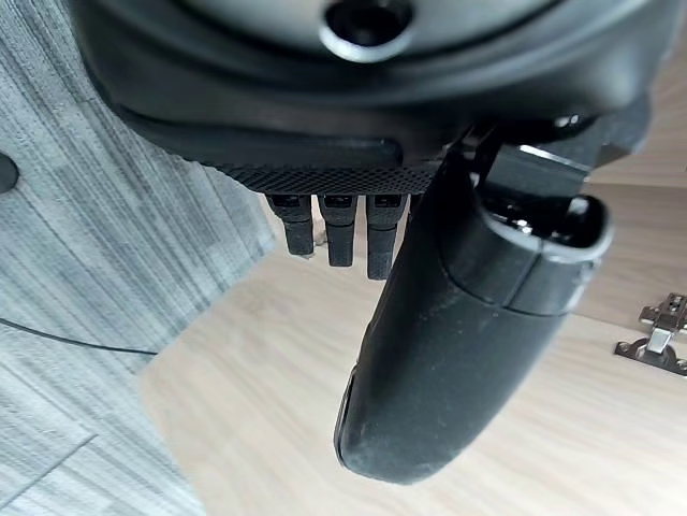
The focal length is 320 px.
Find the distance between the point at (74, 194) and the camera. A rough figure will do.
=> Depth: 0.51 m.
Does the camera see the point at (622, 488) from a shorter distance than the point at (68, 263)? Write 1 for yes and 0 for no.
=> 1
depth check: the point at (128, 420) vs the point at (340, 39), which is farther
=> Farther: the point at (128, 420)
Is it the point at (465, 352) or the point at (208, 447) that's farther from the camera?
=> The point at (208, 447) is deeper.
